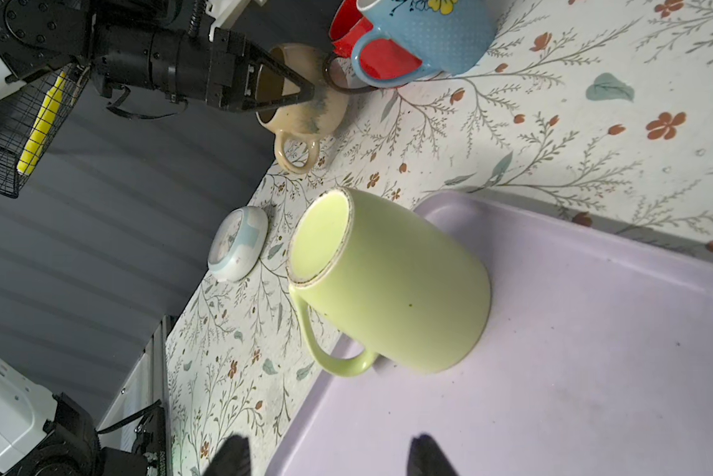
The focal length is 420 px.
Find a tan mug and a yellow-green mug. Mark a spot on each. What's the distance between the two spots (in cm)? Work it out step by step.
Tan mug: pixel (308, 117), depth ≈ 46.1 cm
Yellow-green mug: pixel (391, 283), depth ≈ 21.4 cm
Gap in the image plane ≈ 14.5 cm
Depth gap = 46.1 - 21.4 = 24.7 cm
Total distance = √(gap in the image plane² + depth gap²) = √(14.5² + 24.7²) = 28.6 cm
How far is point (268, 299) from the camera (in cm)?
47.2
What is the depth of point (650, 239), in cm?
19.9
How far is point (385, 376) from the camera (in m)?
0.286
